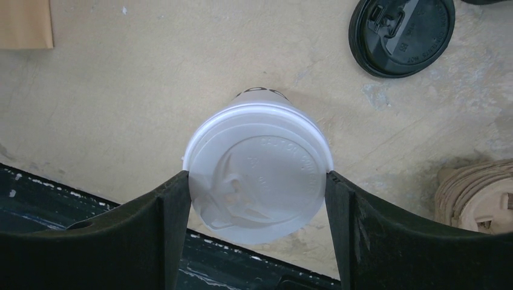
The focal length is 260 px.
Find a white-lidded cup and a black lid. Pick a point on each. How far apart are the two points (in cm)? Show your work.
White-lidded cup: pixel (259, 160), depth ≈ 14.0 cm
Black lid: pixel (401, 29), depth ≈ 23.2 cm
Difference in the image plane ≈ 16.9 cm
Depth difference = 23.2 - 14.0 = 9.2 cm
Total distance = sqrt(difference in the image plane^2 + depth difference^2) = sqrt(16.9^2 + 9.2^2) = 19.2 cm
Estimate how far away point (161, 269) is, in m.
0.103
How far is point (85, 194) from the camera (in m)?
0.342
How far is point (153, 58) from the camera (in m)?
0.274
